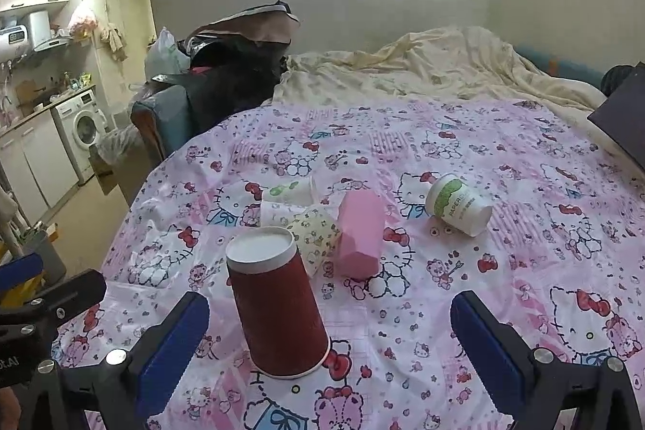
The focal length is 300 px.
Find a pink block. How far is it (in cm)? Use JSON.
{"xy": [361, 212], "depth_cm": 38.8}
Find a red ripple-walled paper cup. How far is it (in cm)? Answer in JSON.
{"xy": [289, 342], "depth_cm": 23.6}
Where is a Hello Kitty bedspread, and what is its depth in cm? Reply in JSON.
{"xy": [569, 262], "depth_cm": 30.0}
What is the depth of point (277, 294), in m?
0.220
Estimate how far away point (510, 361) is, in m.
0.064
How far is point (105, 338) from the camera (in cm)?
26.5
